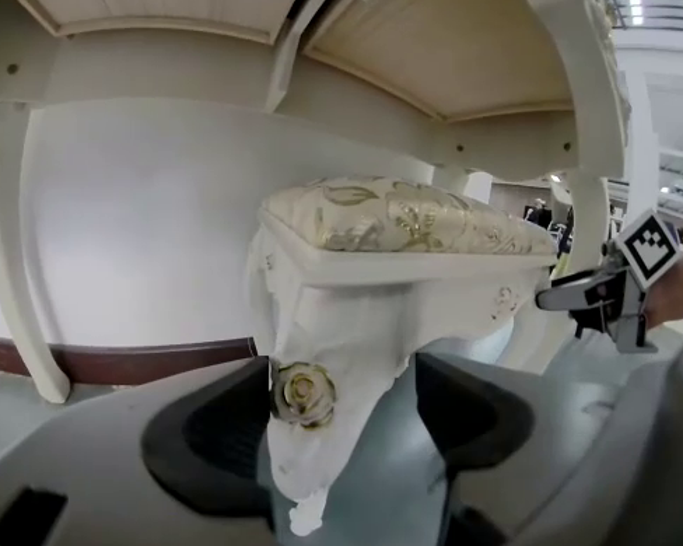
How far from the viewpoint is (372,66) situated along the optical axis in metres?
0.223

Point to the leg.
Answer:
[326, 357]

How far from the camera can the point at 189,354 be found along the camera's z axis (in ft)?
1.229

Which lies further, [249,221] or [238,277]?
[238,277]

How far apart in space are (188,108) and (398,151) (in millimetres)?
382

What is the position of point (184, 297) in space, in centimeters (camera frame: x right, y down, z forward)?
(-28.6, 4.9, 33.4)

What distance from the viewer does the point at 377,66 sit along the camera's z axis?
0.725ft

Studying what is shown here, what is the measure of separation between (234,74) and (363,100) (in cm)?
21.1

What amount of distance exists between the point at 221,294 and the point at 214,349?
0.434 ft

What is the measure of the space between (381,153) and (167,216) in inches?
15.85

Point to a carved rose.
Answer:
[303,394]

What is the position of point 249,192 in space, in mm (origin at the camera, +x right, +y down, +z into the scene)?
(-149, -129, 311)

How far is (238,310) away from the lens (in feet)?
1.312

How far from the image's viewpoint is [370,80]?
0.819 feet

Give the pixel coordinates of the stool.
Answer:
(407, 220)

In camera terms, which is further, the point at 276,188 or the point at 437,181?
the point at 437,181

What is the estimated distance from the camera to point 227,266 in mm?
352

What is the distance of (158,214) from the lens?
0.854 feet

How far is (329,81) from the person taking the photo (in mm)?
256

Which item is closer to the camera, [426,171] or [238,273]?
[238,273]
